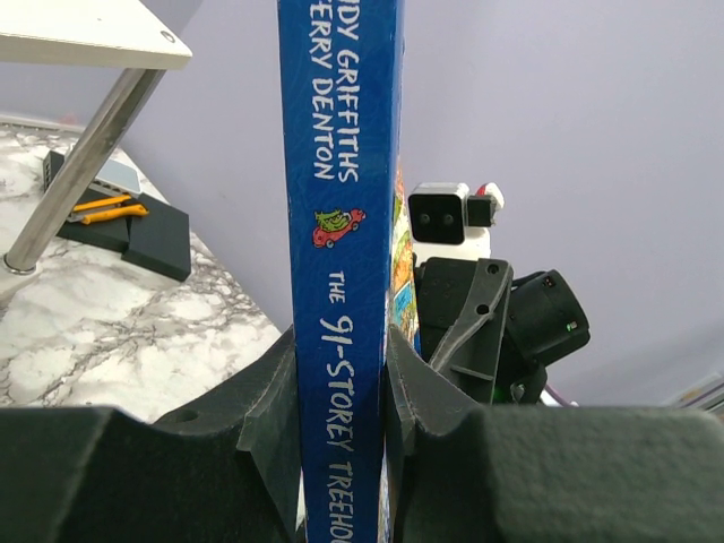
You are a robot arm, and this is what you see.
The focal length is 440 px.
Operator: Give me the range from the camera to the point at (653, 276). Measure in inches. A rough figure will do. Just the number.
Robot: 26
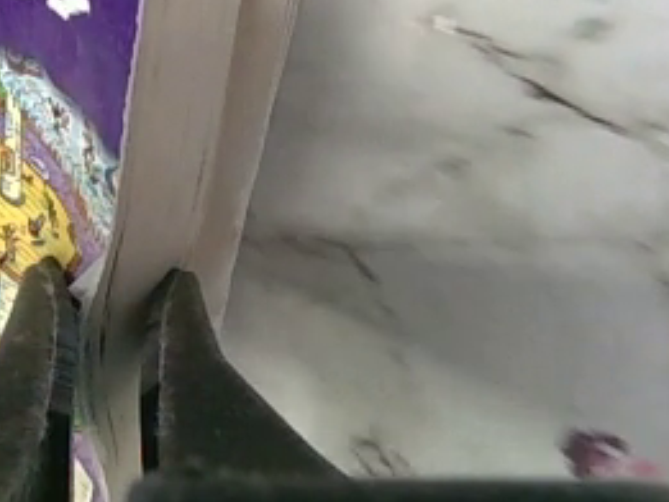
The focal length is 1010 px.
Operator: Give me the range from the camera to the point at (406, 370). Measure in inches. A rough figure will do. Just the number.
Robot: 6
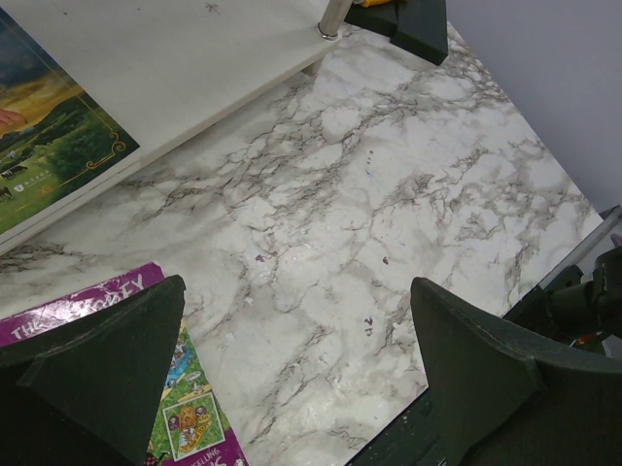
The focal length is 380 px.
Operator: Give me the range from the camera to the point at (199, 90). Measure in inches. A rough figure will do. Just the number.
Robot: 15
